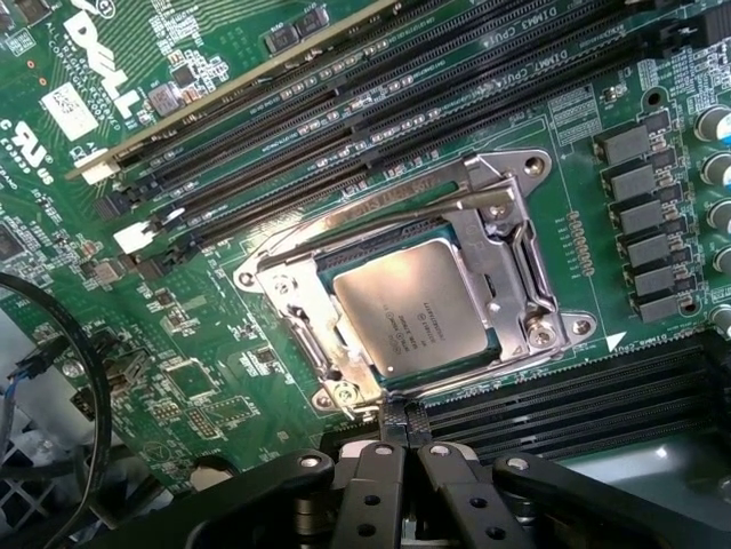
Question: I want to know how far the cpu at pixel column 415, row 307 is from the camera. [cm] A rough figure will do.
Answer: 14

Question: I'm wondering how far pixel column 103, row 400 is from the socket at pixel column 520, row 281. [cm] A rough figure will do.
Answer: 14

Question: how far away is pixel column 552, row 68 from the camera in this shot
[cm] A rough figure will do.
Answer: 11

